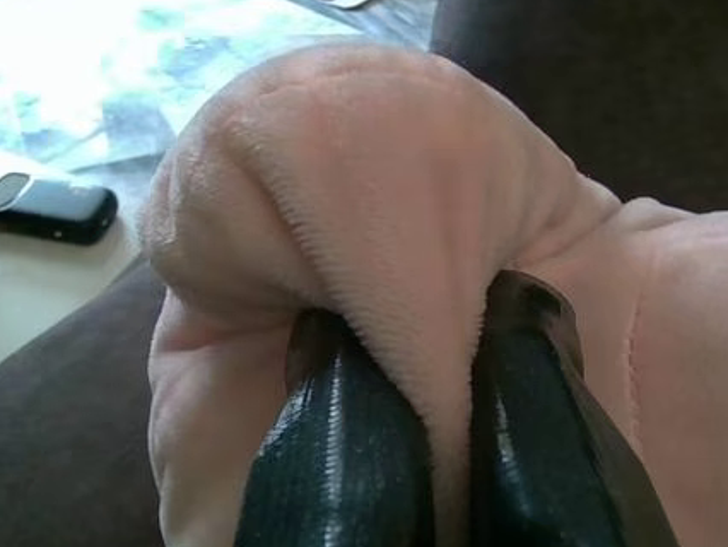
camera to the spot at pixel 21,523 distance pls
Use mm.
251 mm
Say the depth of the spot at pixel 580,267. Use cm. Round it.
11 cm
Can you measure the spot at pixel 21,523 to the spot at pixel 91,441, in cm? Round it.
4 cm
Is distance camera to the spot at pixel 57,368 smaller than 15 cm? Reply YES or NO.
NO
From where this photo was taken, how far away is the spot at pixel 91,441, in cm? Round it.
28 cm
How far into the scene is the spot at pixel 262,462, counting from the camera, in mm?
61 mm
